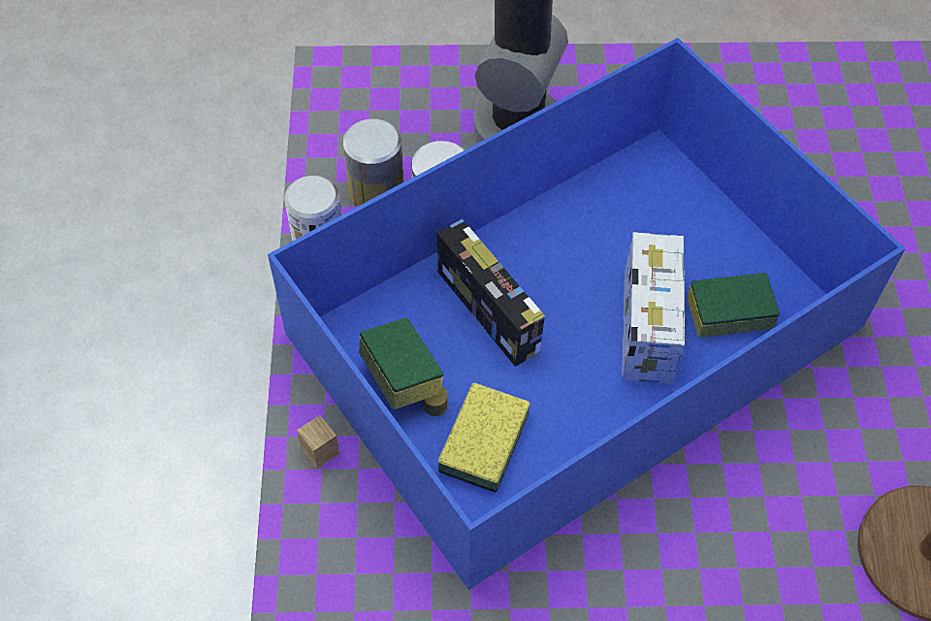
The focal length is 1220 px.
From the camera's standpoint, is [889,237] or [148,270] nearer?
[889,237]

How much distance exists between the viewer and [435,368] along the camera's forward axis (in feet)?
4.615

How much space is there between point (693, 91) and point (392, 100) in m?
0.425

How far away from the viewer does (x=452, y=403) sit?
57.30 inches

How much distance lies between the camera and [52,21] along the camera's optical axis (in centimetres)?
277.6

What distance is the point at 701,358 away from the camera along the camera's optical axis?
1491mm

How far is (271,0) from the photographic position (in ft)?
9.244

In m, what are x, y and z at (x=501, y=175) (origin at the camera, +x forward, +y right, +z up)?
(1.531, 0.046, 0.170)

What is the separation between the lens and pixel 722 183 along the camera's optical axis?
162.2 centimetres

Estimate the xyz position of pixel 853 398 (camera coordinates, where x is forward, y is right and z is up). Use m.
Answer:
(1.466, 0.468, -0.106)

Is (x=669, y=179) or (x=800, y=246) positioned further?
(x=669, y=179)

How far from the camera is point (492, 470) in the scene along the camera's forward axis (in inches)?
54.22

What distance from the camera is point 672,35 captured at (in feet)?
9.075

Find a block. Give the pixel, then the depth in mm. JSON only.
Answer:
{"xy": [318, 441], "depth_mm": 1378}

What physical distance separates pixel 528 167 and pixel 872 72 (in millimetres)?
568

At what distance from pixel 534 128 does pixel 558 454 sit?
40.0 cm

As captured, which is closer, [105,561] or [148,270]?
[105,561]

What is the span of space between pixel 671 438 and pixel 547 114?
0.423 meters
